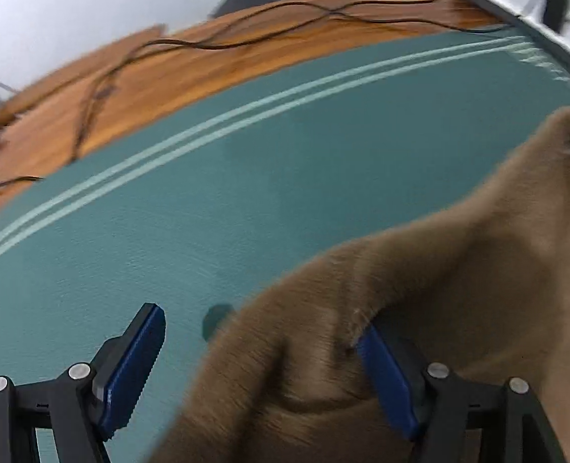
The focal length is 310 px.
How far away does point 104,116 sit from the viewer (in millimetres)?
236

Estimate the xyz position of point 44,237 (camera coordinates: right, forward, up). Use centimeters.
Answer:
(-17.1, 17.3, -0.5)

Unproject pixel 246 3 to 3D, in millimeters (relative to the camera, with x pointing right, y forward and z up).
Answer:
(-186, 1359, 1257)

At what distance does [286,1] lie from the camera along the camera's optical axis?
1.036ft

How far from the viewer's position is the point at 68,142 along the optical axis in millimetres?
226

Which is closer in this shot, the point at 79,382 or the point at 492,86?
the point at 79,382

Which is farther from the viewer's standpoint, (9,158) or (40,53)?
(40,53)

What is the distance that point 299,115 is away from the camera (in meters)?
0.200

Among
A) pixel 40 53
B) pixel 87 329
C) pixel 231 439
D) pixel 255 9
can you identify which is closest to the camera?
pixel 231 439

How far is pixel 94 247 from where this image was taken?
0.542 feet

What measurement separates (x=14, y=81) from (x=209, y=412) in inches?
71.98

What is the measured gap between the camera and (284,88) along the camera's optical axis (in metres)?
0.218

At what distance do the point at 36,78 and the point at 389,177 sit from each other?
5.833ft

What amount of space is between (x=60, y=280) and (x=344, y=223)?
0.576 feet

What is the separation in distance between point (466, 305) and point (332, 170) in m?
0.104

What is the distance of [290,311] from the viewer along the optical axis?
11.0 centimetres

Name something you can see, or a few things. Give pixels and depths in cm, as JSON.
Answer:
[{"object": "brown fleece garment", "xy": [442, 337], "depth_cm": 11.7}, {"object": "green mat", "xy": [215, 194], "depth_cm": 17.5}, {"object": "wooden table", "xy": [215, 63], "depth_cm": 25.2}]

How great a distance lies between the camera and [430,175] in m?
0.169
